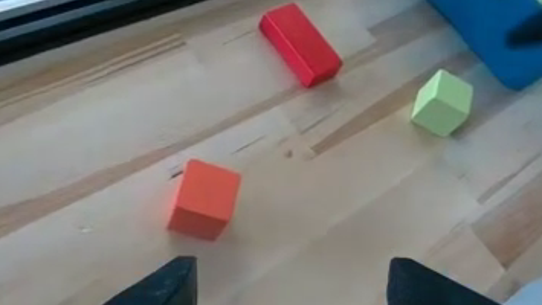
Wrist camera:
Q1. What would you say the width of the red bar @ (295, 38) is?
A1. about 3.3 centimetres

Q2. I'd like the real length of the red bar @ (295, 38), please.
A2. about 6.4 centimetres

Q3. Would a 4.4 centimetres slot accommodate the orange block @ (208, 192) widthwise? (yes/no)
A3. yes

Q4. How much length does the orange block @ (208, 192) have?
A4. about 4.1 centimetres

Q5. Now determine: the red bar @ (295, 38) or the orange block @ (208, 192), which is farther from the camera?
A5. the red bar

